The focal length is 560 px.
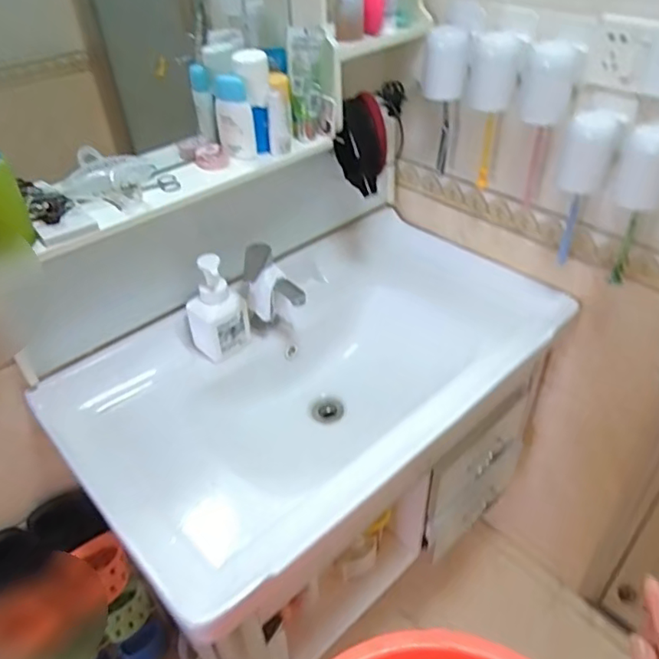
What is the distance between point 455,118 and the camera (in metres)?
1.012

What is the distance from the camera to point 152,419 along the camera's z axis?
34.16 inches

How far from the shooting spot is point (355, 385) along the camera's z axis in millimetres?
1044

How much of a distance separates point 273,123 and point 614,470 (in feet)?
3.007

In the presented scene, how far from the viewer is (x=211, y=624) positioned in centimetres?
60.0

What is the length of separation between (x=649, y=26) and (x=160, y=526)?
0.903 m

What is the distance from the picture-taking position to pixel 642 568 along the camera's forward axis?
3.861 ft

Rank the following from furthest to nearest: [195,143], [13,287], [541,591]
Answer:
[541,591], [195,143], [13,287]

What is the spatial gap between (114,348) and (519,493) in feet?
3.283

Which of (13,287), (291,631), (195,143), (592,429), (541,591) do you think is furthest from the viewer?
(541,591)

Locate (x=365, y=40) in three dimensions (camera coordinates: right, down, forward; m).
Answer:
(0.057, -0.451, 0.879)

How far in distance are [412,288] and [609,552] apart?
725 mm

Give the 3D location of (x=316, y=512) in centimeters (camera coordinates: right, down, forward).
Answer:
(-1.6, 23.3, 71.9)

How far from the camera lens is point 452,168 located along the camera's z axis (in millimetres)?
1064

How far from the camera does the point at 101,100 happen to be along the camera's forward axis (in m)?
2.113

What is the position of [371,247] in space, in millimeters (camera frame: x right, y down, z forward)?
(87, -171, 1172)

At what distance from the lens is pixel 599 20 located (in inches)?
30.22

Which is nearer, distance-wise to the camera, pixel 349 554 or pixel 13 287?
pixel 13 287

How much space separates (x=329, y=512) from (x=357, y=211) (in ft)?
2.198

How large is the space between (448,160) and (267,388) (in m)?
0.540

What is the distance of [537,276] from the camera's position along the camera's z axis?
1043mm

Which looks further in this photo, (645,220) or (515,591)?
(515,591)
